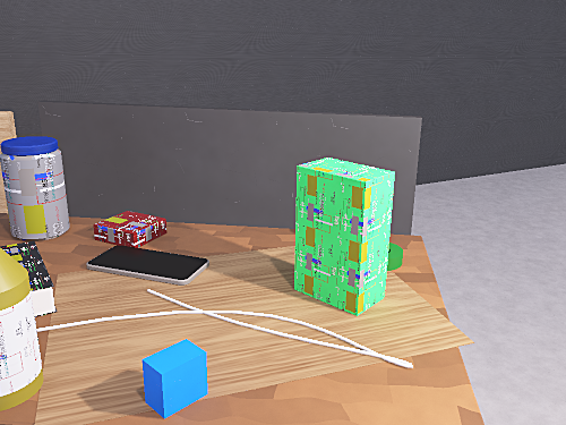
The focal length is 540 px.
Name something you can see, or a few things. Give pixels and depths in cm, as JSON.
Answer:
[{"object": "block", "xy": [174, 377], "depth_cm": 48.3}, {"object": "phone", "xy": [148, 264], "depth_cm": 76.9}, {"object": "box", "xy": [342, 232], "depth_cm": 63.7}, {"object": "jar", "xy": [34, 187], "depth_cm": 83.4}]

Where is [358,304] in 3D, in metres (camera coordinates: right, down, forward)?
(0.091, 0.111, 0.647)

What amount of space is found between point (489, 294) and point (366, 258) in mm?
1918

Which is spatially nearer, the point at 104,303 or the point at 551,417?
the point at 104,303

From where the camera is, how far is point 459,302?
2.276 metres

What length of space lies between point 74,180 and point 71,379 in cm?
72.1

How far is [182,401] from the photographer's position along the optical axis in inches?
19.56

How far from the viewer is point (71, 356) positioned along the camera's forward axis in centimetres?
57.5

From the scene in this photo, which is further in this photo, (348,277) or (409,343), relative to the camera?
(348,277)

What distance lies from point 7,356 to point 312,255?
1.134 feet

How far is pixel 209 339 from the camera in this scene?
0.606 meters

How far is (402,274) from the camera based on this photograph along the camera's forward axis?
76.3cm

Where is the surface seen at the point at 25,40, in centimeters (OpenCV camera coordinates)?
(-120.4, -80.7, 257.8)

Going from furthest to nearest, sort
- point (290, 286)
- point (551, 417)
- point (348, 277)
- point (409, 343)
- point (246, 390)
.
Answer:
point (551, 417) → point (290, 286) → point (348, 277) → point (409, 343) → point (246, 390)

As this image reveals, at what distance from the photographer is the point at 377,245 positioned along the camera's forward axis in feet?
2.131

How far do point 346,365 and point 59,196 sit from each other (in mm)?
550

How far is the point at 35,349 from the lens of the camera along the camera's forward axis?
0.515m

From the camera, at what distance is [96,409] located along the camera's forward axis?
1.634 feet
